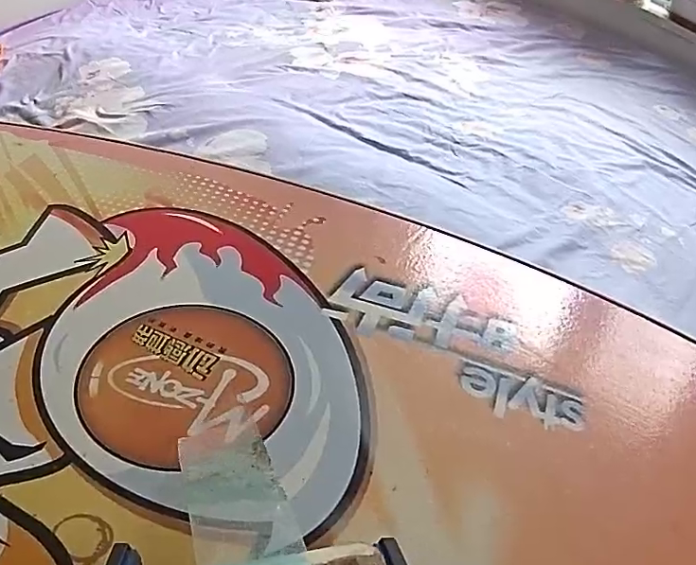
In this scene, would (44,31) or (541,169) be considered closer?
(541,169)

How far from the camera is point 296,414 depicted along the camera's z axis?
6.02 inches

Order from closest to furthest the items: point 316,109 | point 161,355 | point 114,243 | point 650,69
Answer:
point 161,355 → point 114,243 → point 316,109 → point 650,69

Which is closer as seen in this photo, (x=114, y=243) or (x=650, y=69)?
(x=114, y=243)

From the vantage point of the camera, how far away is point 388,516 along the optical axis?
0.433ft

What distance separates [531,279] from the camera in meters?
0.21

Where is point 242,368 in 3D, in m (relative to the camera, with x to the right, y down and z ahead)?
(-0.030, 0.024, 0.164)

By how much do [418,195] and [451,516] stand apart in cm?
58.6

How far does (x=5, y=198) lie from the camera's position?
0.761 feet

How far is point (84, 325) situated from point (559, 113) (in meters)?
0.98

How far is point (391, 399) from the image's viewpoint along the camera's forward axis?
160mm

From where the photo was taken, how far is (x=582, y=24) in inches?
54.52

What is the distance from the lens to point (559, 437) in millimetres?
156

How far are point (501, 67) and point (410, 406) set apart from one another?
1.10 m

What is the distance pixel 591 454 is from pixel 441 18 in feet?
4.47

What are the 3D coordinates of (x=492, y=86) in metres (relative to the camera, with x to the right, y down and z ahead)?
(0.273, -0.371, 1.024)

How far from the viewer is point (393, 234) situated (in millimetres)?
224

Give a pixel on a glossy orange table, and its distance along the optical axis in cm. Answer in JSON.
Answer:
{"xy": [640, 497], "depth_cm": 14.3}
